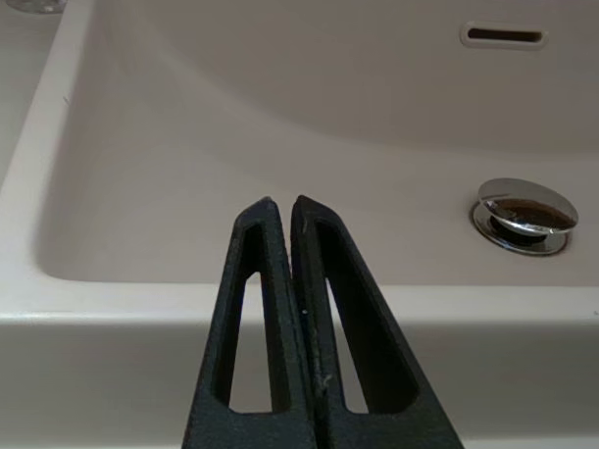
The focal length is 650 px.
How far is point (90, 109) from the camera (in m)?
0.277
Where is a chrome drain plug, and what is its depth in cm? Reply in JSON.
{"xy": [525, 219], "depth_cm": 41.0}
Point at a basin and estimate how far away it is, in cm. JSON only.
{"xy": [260, 76], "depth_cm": 45.5}
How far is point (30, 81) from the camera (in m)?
0.384
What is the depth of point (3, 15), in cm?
45.4
